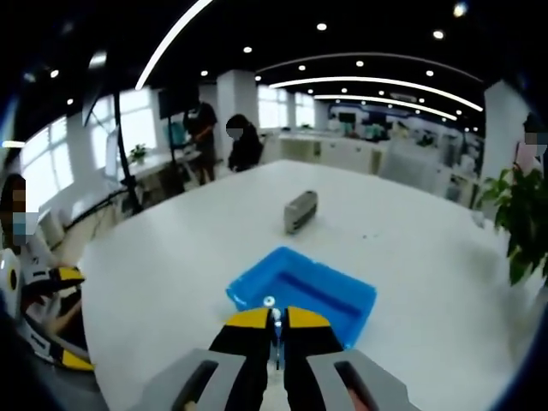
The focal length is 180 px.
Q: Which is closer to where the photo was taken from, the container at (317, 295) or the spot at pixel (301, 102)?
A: container at (317, 295)
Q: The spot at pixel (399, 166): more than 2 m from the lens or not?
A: No
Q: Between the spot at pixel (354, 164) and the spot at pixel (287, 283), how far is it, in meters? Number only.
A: 2.366
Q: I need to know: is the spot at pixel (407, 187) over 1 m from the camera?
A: No
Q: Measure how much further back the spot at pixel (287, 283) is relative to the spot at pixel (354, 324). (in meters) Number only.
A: 0.076
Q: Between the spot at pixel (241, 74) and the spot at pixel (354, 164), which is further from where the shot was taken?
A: spot at pixel (241, 74)
